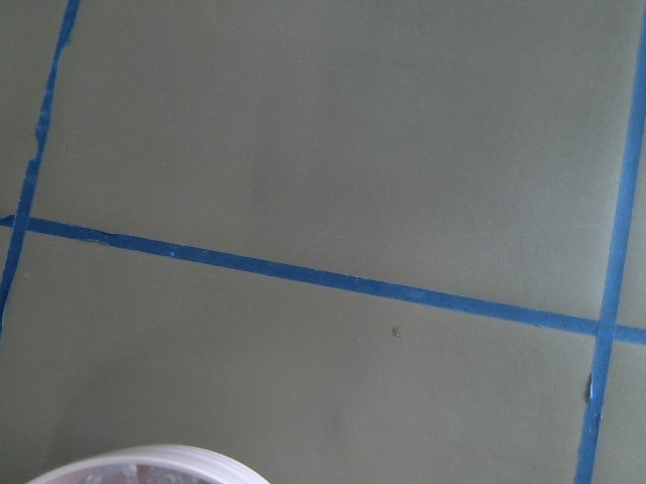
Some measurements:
- pixel (23, 228) depth: 0.33 metres
- pixel (412, 227) distance to camera: 0.31 metres
- distance from camera to pixel (460, 452): 0.30 metres
